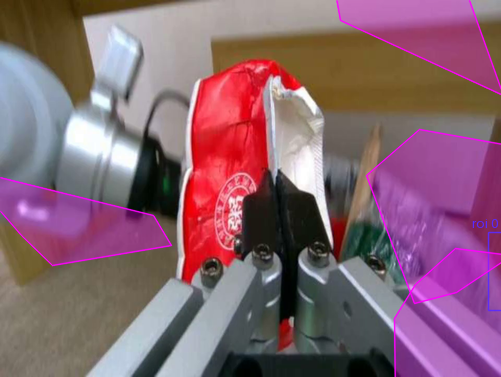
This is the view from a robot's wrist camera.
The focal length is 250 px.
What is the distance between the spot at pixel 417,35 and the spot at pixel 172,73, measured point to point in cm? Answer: 98.0
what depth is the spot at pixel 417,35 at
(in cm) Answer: 35.9
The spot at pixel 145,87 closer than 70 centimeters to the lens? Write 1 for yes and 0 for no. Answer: 0
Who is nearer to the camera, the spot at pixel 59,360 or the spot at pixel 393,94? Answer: spot at pixel 393,94
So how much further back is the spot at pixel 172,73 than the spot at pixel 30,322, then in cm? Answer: 43.4
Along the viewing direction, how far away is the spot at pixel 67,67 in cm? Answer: 82.6
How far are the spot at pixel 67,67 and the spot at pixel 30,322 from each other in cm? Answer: 58.7
